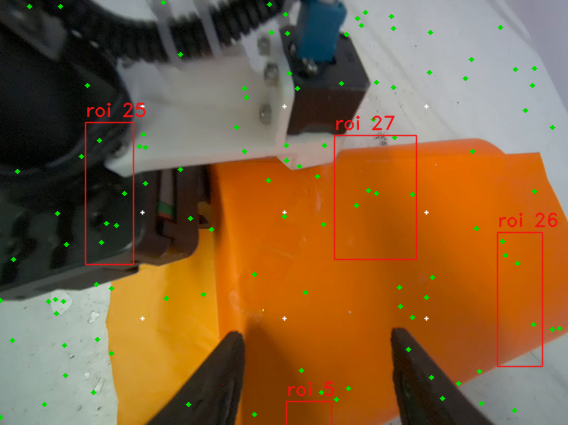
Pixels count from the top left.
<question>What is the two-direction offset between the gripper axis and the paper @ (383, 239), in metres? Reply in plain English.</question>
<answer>Approximately 0.039 meters right and 0.013 meters up.</answer>
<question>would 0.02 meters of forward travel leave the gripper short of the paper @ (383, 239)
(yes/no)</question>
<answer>yes</answer>
